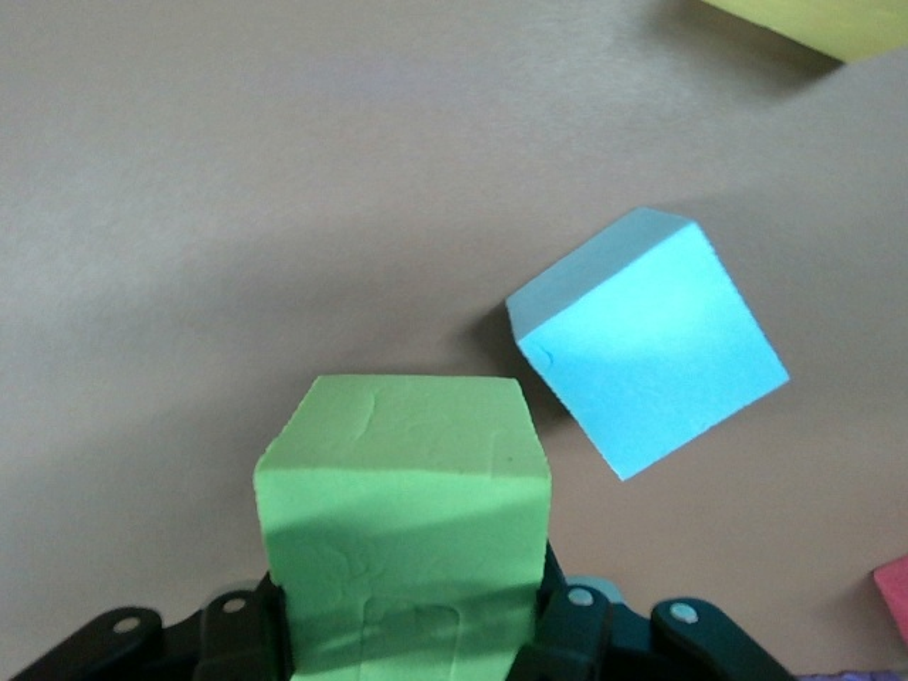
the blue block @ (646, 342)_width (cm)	6.0
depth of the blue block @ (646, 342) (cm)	16.1
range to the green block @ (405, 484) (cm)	10.6
